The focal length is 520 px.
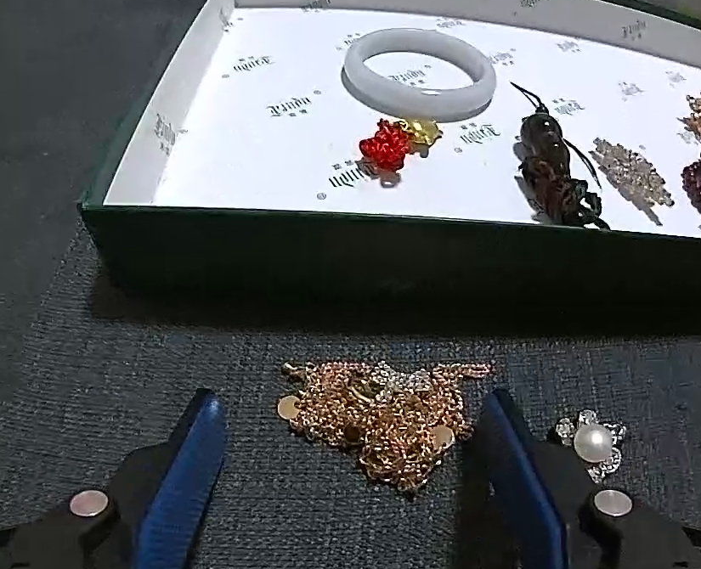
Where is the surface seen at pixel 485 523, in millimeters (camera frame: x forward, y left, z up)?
(112, -32, -57)

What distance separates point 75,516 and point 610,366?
140 millimetres

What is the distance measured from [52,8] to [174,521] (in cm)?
36.0

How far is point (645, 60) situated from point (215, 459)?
0.32 metres

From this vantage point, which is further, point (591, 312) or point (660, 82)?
point (660, 82)

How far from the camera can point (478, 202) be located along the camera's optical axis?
176 mm

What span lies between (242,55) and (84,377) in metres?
0.17

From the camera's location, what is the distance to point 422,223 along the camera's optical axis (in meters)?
0.12

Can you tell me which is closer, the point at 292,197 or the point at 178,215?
the point at 178,215

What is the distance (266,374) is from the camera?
13.4 centimetres

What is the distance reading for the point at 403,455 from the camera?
0.12 meters

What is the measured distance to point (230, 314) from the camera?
0.14 m

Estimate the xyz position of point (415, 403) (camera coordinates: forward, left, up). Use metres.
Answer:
(0.127, -0.016, -0.030)

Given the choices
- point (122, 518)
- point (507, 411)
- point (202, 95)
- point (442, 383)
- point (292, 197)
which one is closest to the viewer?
point (122, 518)

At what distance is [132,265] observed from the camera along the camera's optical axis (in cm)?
13.5

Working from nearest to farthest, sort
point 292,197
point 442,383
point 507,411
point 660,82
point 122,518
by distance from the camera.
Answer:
point 122,518
point 507,411
point 442,383
point 292,197
point 660,82

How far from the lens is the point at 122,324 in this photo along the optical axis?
13.9 centimetres

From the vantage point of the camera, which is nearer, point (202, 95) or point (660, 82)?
point (202, 95)

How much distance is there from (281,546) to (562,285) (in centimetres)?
10.0

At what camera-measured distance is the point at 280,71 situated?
0.726ft

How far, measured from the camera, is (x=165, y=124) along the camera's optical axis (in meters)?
0.18

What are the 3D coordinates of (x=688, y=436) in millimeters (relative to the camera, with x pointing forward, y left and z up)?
(126, -99, -45)

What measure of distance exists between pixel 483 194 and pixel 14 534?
0.17m
